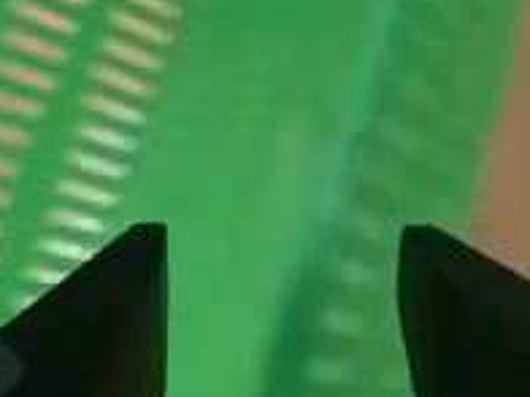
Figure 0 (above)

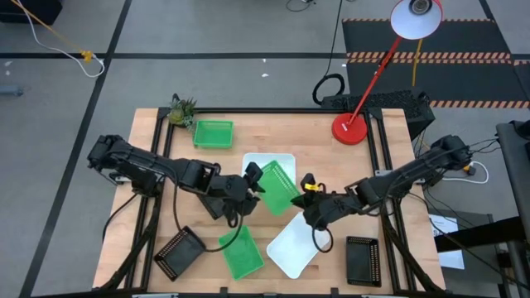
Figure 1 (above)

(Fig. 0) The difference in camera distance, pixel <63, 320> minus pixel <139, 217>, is -135mm.
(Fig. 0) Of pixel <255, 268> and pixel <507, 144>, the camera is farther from pixel <507, 144>.
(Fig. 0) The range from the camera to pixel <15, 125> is 190mm.
